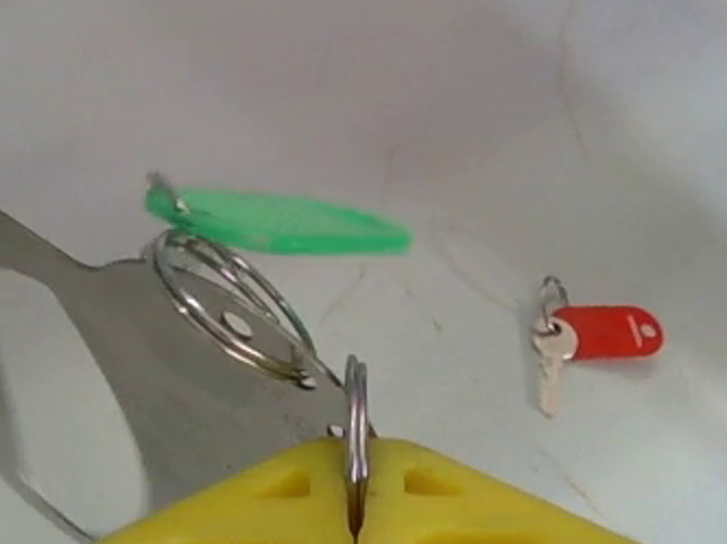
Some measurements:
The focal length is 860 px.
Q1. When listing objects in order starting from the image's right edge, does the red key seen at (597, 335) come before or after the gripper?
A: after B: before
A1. B

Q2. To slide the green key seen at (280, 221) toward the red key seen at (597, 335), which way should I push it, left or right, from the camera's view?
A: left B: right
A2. B

